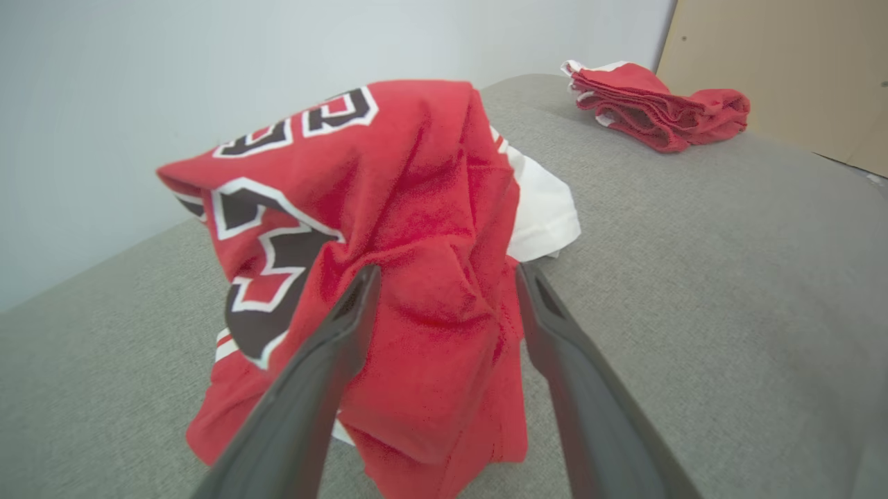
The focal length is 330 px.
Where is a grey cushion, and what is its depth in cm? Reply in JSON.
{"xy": [719, 276], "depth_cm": 22.3}
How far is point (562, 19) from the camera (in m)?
0.71
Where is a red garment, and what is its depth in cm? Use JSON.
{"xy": [371, 182], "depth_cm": 10.3}
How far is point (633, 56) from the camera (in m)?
0.94
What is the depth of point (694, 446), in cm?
15.7
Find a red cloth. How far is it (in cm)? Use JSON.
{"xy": [673, 122], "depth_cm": 30.3}
